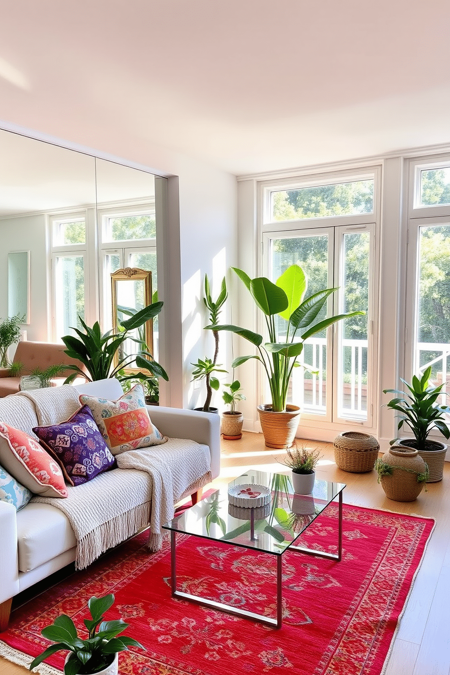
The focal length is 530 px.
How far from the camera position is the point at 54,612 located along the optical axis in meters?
2.34

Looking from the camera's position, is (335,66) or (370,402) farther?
(370,402)

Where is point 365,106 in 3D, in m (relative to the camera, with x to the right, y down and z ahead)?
(0.91, -1.49, 3.43)

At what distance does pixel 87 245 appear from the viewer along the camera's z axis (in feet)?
12.4

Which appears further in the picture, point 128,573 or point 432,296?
point 432,296

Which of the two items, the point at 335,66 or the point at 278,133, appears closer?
the point at 335,66

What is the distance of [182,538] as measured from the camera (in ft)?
10.2

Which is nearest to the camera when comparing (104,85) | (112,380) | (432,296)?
(104,85)

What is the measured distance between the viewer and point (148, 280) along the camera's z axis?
431 cm

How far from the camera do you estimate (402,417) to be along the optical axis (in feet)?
15.5

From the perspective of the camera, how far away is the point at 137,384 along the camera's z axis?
358 cm

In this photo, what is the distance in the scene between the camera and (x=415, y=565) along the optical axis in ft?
9.03

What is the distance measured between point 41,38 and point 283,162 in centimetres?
272

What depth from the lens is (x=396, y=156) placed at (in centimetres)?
452

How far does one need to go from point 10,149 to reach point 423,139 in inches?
120

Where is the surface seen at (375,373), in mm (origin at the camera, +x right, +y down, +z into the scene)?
(1362, 329, 4805)

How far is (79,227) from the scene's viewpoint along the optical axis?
3726 millimetres

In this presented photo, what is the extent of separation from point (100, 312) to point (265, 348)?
1.46 meters

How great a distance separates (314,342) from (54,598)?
11.0 feet

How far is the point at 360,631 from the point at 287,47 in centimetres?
270

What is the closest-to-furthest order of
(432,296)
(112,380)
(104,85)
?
(104,85)
(112,380)
(432,296)

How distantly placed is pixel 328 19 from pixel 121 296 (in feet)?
7.84

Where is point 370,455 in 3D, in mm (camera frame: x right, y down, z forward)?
(1132, 924, 4157)
